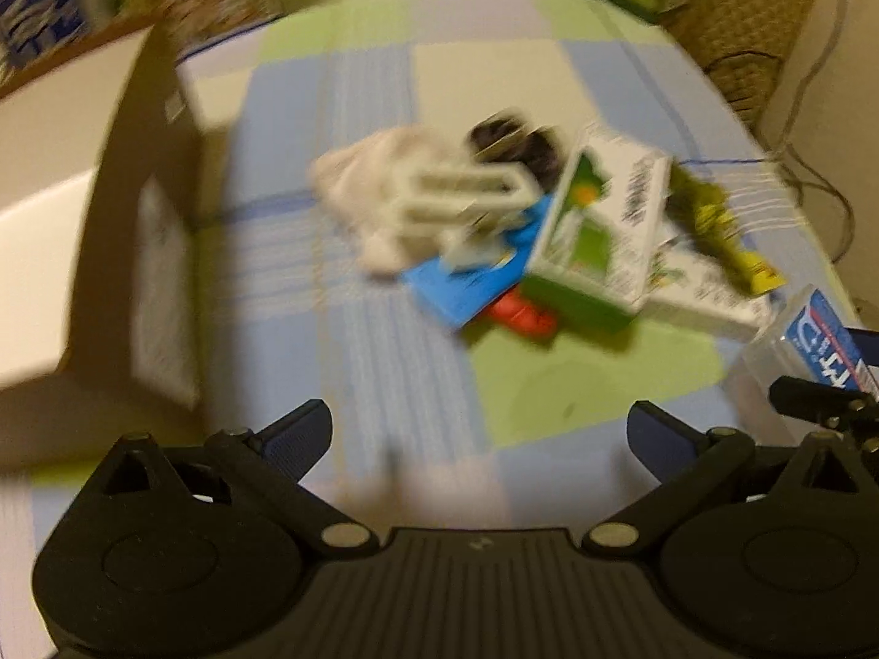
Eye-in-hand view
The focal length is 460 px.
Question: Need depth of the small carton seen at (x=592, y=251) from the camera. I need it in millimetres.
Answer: The camera is 210 mm from the small carton seen at (x=592, y=251).

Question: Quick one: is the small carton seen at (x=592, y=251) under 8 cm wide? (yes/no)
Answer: Yes

